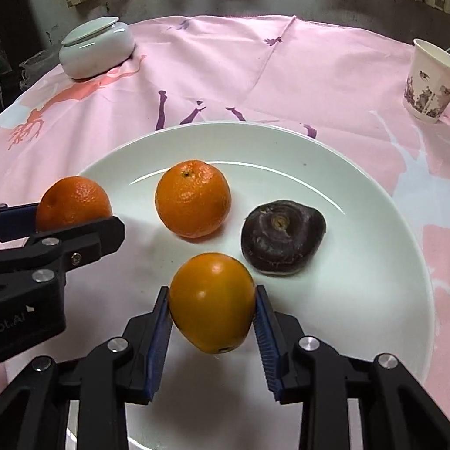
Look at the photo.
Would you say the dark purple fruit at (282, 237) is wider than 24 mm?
yes
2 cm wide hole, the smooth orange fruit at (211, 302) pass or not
no
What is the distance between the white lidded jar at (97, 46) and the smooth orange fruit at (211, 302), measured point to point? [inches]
17.0 in
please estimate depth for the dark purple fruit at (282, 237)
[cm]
14.0 cm
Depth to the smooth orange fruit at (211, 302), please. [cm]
10.1 cm
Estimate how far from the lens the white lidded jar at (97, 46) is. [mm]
328 mm
